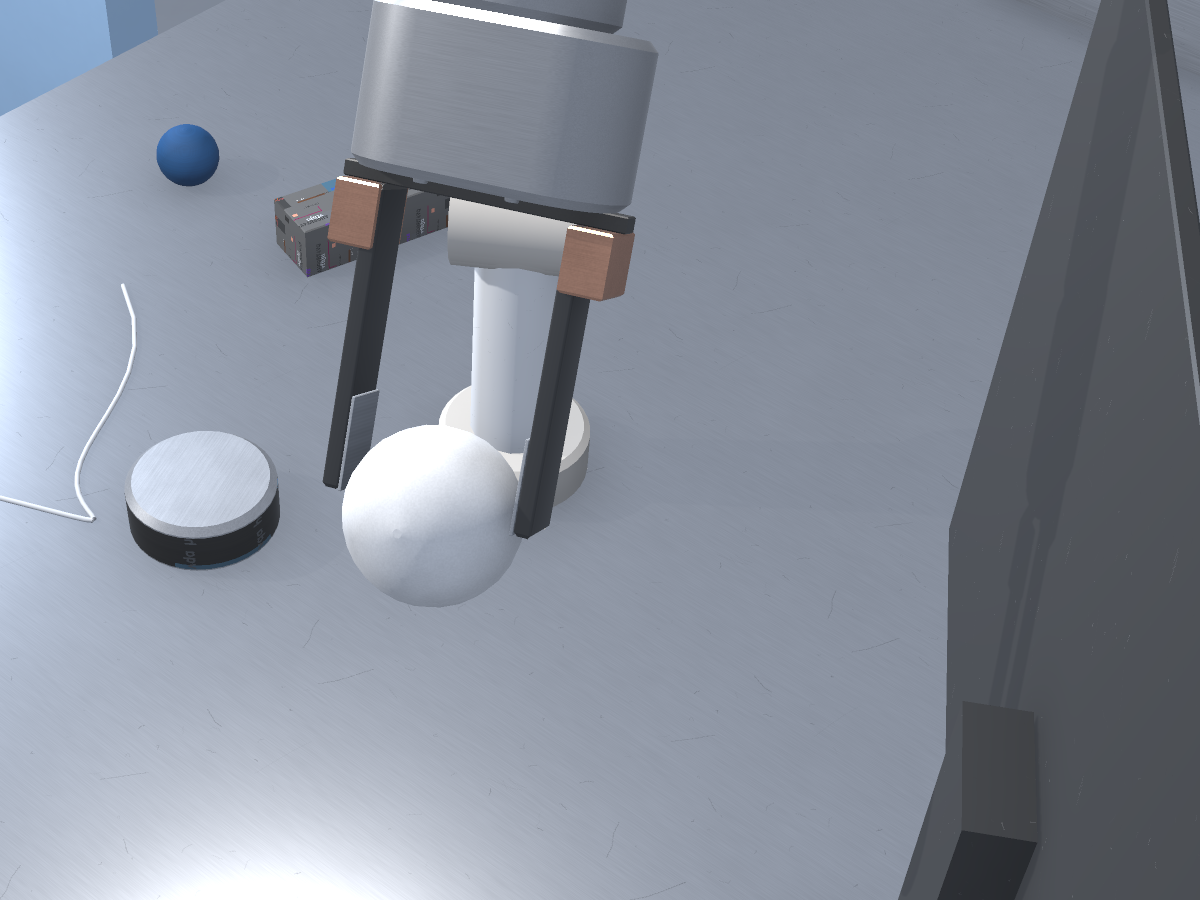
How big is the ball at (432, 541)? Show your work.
Physical size ≈ 6.5 cm
Edge pixels: (424, 425), (437, 606)
Size in pixels = sqrt((437 - 424)^2 + (606 - 425)^2) = 181 px
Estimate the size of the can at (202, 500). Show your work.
Physical size ≈ 8.2 cm
Edge pixels: (127, 507), (278, 493)
Size in pixels = sqrt((278 - 127)^2 + (507 - 493)^2) = 152 px
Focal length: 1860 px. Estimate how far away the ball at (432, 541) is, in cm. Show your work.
Distance from the camera = focal length * physical size / size in pixels = 1860 * 6.5 / 181 = 66.8 cm
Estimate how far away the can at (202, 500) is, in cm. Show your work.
Distance from the camera = focal length * physical size / size in pixels = 1860 * 8.2 / 152 = 100.3 cm
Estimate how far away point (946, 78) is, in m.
1.470
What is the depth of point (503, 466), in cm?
67.1
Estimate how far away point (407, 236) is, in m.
1.268
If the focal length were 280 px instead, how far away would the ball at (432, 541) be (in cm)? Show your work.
Distance from the camera = focal length * physical size / size in pixels = 280 * 6.5 / 181 = 10.1 cm
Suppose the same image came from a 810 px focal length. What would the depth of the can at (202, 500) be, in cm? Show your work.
Distance from the camera = focal length * physical size / size in pixels = 810 * 8.2 / 152 = 43.7 cm
